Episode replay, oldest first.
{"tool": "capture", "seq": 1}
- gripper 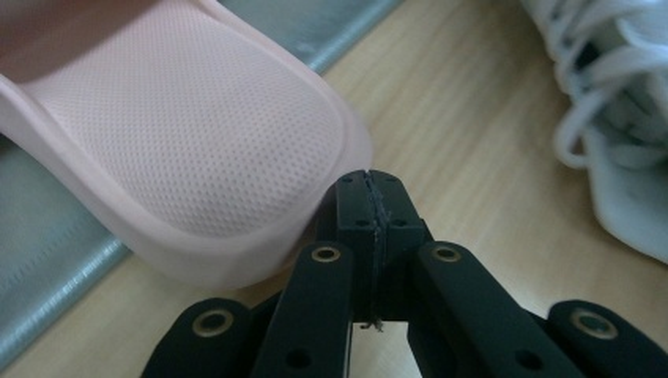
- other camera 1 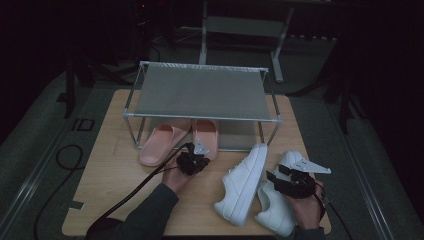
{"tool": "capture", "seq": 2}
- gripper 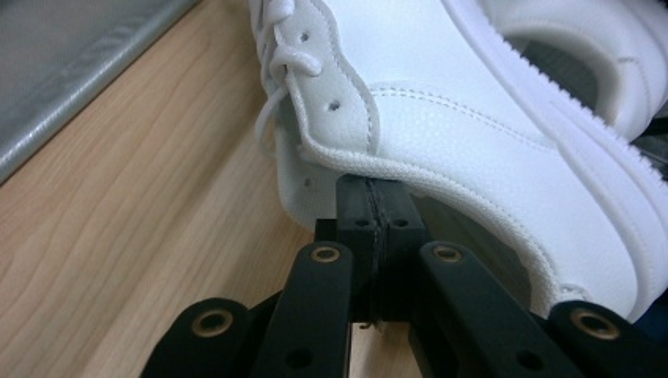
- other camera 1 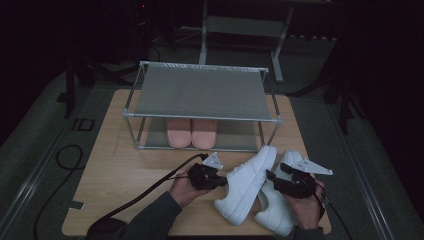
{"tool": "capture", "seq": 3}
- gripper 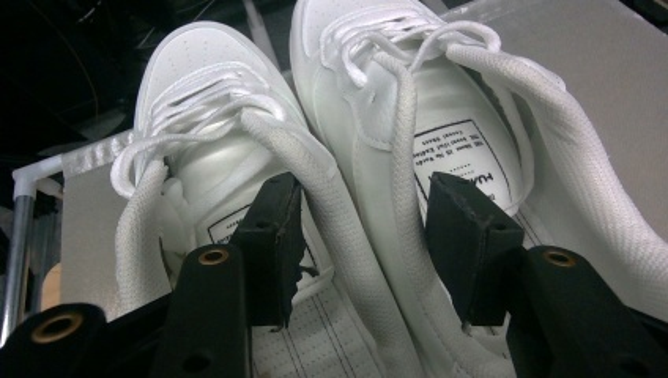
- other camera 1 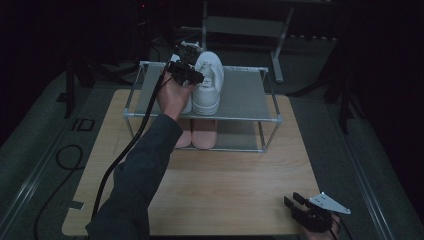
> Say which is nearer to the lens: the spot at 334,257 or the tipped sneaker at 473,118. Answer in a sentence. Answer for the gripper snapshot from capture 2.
Out of the spot at 334,257 and the tipped sneaker at 473,118, closest to the camera is the spot at 334,257.
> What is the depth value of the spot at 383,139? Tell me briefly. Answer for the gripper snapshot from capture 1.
The depth of the spot at 383,139 is 157 millimetres.
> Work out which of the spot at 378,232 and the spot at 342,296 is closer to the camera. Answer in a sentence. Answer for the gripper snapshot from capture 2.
In the depth comparison of the spot at 378,232 and the spot at 342,296, the closer one is the spot at 342,296.
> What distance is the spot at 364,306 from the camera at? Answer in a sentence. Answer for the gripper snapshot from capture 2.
The estimated depth of the spot at 364,306 from the camera is 81 millimetres.
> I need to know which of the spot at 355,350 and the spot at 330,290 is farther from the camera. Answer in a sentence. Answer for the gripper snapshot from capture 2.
For the spot at 355,350 versus the spot at 330,290, the deeper object is the spot at 355,350.
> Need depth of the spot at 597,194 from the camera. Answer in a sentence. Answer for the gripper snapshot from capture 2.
The range from the camera to the spot at 597,194 is 103 millimetres.
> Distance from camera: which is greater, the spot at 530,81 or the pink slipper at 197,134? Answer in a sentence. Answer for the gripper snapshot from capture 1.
Ranking the spot at 530,81 and the pink slipper at 197,134 by depth, the farther comes out as the spot at 530,81.
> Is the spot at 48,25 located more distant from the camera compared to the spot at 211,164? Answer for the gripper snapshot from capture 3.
yes
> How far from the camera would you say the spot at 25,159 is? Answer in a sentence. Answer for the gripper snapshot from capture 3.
Relative to the camera, the spot at 25,159 sits at a depth of 1151 millimetres.
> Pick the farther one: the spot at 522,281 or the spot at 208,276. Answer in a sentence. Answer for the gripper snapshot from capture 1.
Of the spot at 522,281 and the spot at 208,276, the more distant from the viewpoint is the spot at 522,281.
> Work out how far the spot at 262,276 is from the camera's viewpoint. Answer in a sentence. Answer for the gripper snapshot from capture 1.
Looking through the camera, the spot at 262,276 is about 102 millimetres away.
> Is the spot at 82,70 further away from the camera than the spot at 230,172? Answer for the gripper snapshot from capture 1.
yes
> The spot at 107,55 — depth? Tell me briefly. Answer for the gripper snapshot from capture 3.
The depth of the spot at 107,55 is 1297 millimetres.
